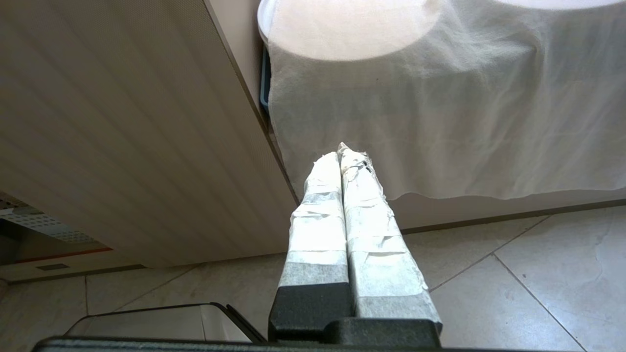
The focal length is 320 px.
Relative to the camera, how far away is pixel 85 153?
1.288 feet

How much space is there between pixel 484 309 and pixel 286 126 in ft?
1.728

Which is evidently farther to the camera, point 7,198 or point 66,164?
point 7,198

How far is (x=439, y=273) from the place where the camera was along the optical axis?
0.654 metres

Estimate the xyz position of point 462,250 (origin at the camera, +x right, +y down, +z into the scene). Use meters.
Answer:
(0.321, 0.157, 0.670)

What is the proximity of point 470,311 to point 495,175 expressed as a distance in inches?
11.23

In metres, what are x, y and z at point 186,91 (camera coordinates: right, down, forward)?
(-0.133, -0.089, 0.323)

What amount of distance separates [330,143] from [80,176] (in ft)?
1.151

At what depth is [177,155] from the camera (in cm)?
40.9

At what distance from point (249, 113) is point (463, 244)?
0.555 meters

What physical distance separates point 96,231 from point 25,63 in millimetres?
378

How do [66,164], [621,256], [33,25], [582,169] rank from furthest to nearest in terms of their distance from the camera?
[621,256] > [582,169] > [66,164] > [33,25]

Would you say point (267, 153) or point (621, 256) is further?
point (621, 256)

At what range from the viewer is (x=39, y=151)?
383 millimetres

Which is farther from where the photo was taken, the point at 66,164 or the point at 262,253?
the point at 262,253

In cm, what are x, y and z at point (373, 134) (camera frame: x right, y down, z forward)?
(7.9, -5.7, 41.3)

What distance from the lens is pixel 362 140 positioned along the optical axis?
0.421m

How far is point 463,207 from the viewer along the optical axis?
24.08 inches

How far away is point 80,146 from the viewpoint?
38.1 cm

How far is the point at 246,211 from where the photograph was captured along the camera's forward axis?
0.543 m

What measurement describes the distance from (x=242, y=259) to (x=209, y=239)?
158mm

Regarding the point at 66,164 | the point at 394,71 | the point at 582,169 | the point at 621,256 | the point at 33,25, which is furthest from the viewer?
the point at 621,256

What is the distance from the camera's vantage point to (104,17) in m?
0.254
